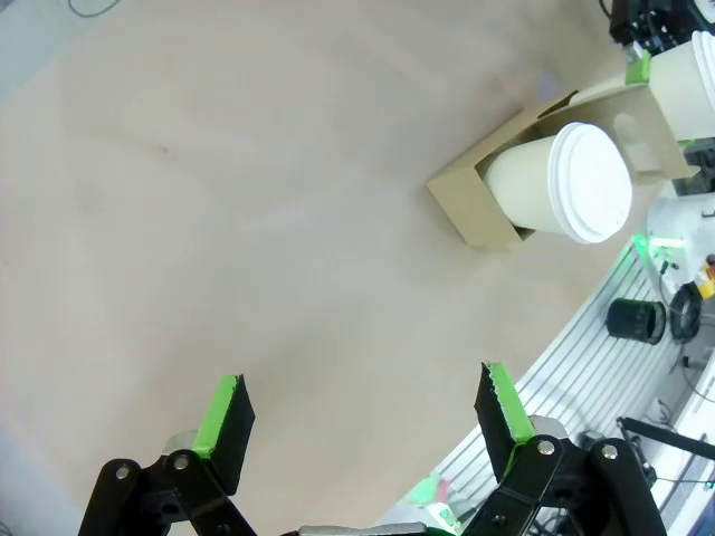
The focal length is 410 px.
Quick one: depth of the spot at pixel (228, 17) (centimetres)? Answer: Around 34.2 cm
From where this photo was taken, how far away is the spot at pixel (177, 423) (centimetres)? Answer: Around 34.0 cm
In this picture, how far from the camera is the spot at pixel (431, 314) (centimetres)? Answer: Around 41.2 cm
